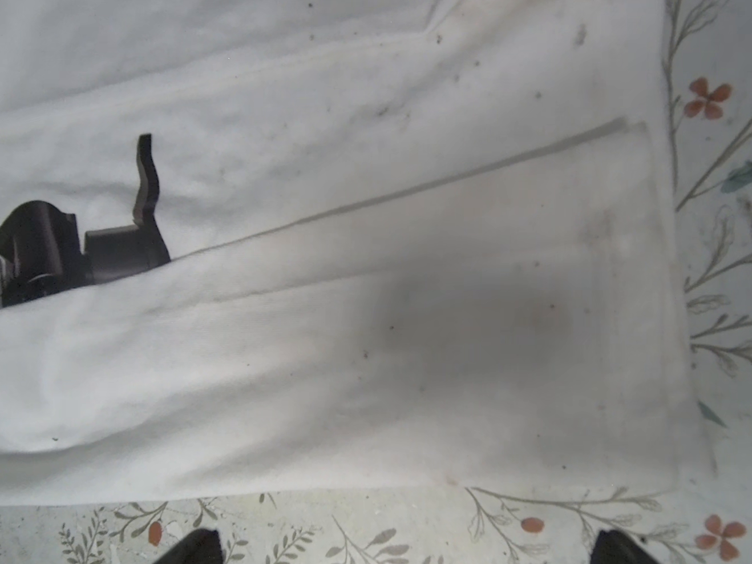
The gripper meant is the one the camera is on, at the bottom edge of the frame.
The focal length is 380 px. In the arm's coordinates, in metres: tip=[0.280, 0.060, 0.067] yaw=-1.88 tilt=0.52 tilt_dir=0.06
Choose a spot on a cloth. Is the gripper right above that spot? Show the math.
Cloth: pixel (440, 331)
Going straight down, the gripper lands at: (433, 473)
Error right in the image ≈ 0.003 m
Error up in the image ≈ 0.051 m
Image right, in the arm's axes = (cos(yaw), sin(yaw)) = (cos(-1.88), sin(-1.88)) = (-0.304, -0.953)
Image up, in the arm's axes = (-sin(yaw), cos(yaw)) = (0.953, -0.304)
Move = error right * image right + error up * image up = 0.003 * (-0.304, -0.953) + 0.051 * (0.953, -0.304) = (0.048, -0.018) m
Target = tip + move = (0.280, 0.060) + (0.048, -0.018) = (0.328, 0.042) m
Distance to move = sqrt(0.048^2 + (-0.018)^2) = 0.051 m
Lined up (within 0.02 m)? 0.051 >= 0.02, so no
